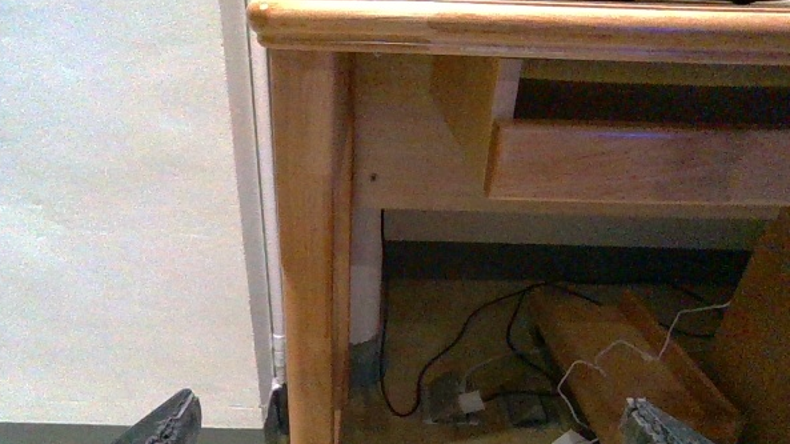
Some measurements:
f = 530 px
Is the wooden desk leg less than 41 centimeters away from the gripper tips or not? (yes/no)
yes

